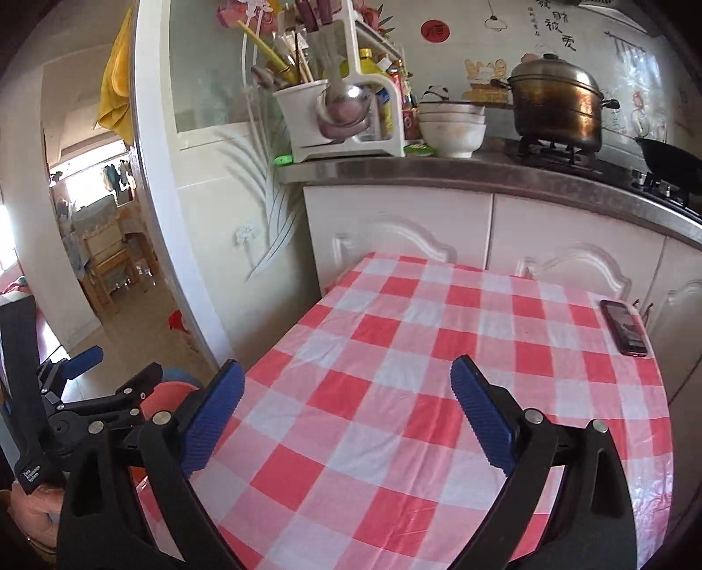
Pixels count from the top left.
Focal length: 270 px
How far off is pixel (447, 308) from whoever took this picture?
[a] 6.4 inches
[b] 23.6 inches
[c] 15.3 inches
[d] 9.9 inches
[c]
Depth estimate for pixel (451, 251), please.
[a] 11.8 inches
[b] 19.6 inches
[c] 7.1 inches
[b]
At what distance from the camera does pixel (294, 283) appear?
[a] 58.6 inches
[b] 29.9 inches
[b]
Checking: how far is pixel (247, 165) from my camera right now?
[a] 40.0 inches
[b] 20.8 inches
[b]
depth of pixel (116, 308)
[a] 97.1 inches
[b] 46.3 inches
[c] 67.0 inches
[c]
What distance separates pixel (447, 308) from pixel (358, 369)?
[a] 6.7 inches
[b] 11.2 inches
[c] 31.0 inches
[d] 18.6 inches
[a]
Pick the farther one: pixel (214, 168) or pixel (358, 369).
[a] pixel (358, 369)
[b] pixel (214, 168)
[b]
